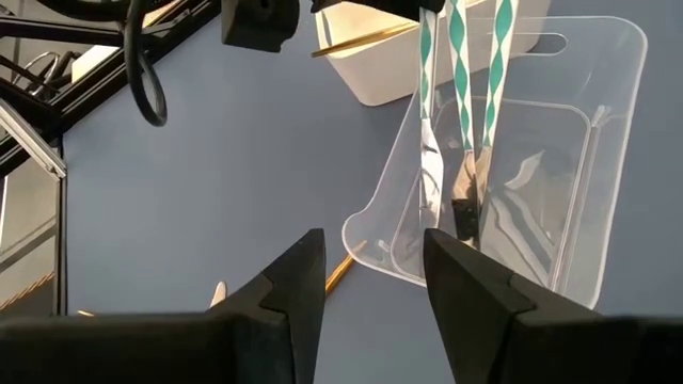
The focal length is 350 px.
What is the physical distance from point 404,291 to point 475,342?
205mm

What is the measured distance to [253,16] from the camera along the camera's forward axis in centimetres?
16.7

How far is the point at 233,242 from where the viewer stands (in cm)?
35.5

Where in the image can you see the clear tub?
(534,160)

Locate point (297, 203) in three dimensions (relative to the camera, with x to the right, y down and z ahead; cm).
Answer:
(-4.3, 1.1, 34.4)

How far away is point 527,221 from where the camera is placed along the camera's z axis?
258mm

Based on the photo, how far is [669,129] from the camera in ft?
0.807

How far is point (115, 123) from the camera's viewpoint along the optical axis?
0.540 metres

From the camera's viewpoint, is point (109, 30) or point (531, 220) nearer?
point (531, 220)

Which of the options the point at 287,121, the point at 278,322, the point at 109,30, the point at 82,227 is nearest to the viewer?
the point at 278,322

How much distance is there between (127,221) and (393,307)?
1.164ft

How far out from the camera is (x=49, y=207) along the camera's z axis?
19.96 inches

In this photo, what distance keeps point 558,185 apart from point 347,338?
201 mm

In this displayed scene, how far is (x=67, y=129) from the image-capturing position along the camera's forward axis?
1.913 ft

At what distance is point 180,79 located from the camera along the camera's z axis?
1.702 feet

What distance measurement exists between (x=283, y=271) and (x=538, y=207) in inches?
9.61

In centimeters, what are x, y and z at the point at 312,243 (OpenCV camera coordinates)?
(-0.8, 1.4, 9.2)
